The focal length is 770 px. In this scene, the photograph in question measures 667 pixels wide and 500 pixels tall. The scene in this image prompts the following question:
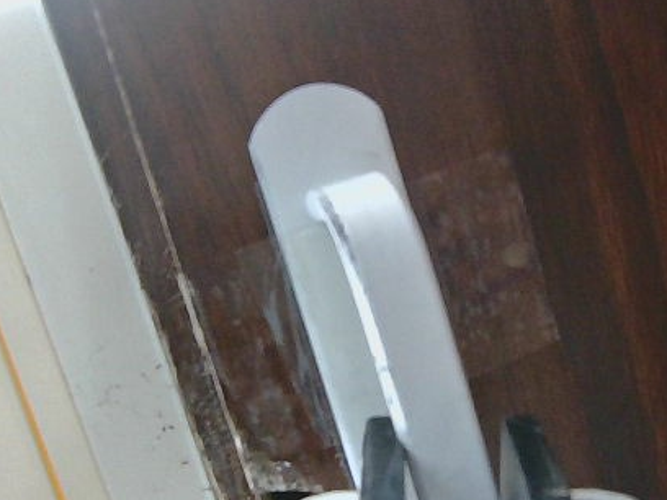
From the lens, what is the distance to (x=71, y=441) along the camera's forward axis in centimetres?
22.0

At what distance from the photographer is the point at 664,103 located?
0.237 metres

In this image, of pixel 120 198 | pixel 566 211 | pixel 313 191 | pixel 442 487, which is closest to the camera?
pixel 442 487

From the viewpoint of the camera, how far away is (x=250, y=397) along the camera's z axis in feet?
0.722

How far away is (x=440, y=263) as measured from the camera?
0.228 meters

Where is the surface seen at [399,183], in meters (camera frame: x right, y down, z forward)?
(0.014, -0.014, 0.162)

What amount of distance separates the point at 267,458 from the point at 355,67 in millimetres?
115

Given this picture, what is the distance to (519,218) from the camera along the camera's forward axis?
23.2 cm

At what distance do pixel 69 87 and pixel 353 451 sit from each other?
12.5 centimetres

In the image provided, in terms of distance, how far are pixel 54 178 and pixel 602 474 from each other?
7.40 inches

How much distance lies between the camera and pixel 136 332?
0.722 feet

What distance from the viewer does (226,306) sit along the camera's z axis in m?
0.218

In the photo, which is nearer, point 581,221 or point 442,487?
point 442,487

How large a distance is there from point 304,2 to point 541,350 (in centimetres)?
12.6

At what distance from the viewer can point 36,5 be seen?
21.2cm

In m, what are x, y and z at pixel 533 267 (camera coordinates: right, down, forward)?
(0.062, 0.005, 0.233)

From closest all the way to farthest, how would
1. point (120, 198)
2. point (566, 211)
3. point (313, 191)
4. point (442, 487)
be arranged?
point (442, 487), point (313, 191), point (120, 198), point (566, 211)

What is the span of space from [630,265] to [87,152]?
16.6cm

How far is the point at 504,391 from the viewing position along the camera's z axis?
0.233 meters

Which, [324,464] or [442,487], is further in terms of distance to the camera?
[324,464]

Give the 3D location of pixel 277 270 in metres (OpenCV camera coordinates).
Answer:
(-0.016, 0.006, 0.220)

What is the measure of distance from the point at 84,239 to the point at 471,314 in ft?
0.371

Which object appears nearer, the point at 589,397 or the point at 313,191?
the point at 313,191
